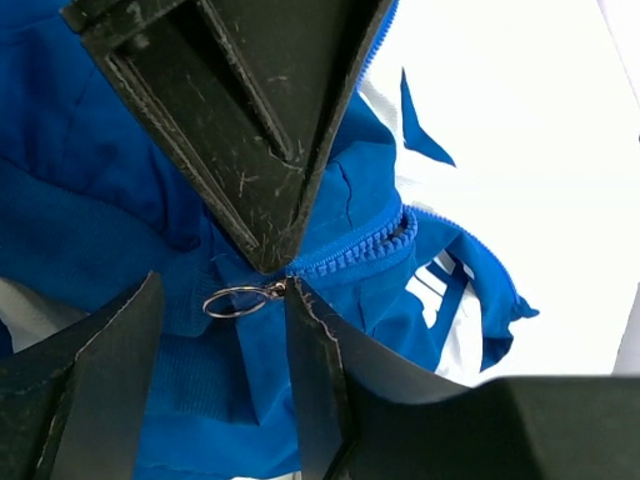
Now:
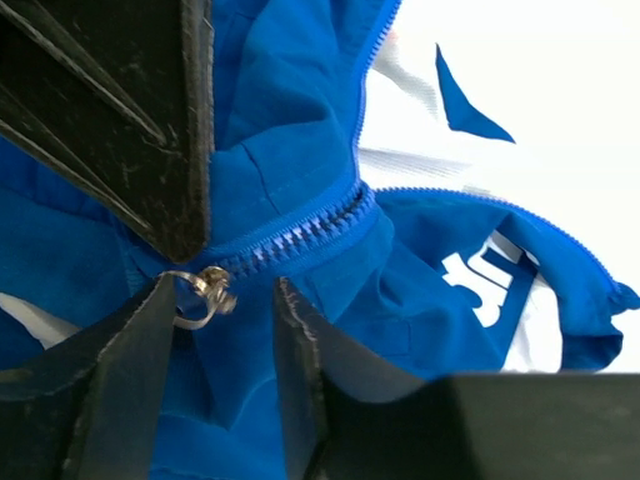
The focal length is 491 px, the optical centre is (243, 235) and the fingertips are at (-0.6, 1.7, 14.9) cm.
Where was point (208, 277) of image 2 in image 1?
[273, 287]
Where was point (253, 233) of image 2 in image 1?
[329, 245]
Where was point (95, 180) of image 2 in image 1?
[215, 187]
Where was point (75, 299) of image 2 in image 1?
[87, 286]
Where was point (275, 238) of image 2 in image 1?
[346, 251]
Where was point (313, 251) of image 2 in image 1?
[367, 264]
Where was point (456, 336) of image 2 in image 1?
[409, 337]
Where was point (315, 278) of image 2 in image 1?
[363, 287]
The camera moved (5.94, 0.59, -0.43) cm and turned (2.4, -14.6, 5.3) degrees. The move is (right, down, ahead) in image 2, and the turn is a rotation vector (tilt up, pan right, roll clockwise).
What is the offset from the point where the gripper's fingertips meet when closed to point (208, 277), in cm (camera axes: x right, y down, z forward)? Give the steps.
Match in image 1: (273, 287)
Lens distortion: small
Without the rotation = (273, 287) rotated by (-2.4, 14.6, -5.3) degrees = (410, 302)
Disparity in x = 410 − 208 = 202 px
Pixels from centre = 410 − 243 = 167 px
Depth = (focal length × move right − pixels from centre × move ahead) / disparity = (491 × 5.94 − 167 × (-0.43)) / 202 = (2916.54 − (-71.81)) / 202 = 2988.35 / 202 = 14.8 cm
Right of the camera = (x − centre x) × depth / focal length = (208 − 243) × 14.8 / 491 = -1.1 cm
Down from the camera = (y − centre y) × depth / focal length = (277 − 235) × 14.8 / 491 = 1.3 cm
From the fingertips = (right, down, depth) − fingertips = (-1.1, 1.3, 14.8) − (-0.6, 1.7, 14.9) = (-0.5, -0.4, -0.1) cm
Would the fingertips close on that exact spot? yes
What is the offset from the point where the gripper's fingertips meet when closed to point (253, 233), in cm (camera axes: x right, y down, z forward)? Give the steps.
Match in image 1: (329, 245)
Lens distortion: small
Without the rotation = (329, 245) rotated by (-2.4, 14.6, -5.3) degrees = (469, 253)
Disparity in x = 469 − 253 = 216 px
Pixels from centre = 469 − 243 = 226 px
Depth = (focal length × move right − pixels from centre × move ahead) / disparity = (491 × 5.94 − 226 × (-0.43)) / 216 = (2916.54 − (-97.18)) / 216 = 3013.72 / 216 = 14.0 cm
Right of the camera = (x − centre x) × depth / focal length = (253 − 243) × 14.0 / 491 = 0.3 cm
Down from the camera = (y − centre y) × depth / focal length = (233 − 235) × 14.0 / 491 = -0.1 cm
From the fingertips = (right, down, depth) − fingertips = (0.3, -0.1, 14.0) − (-0.6, 1.7, 14.9) = (0.9, -1.8, -0.9) cm
Would the fingertips close on that exact spot? no
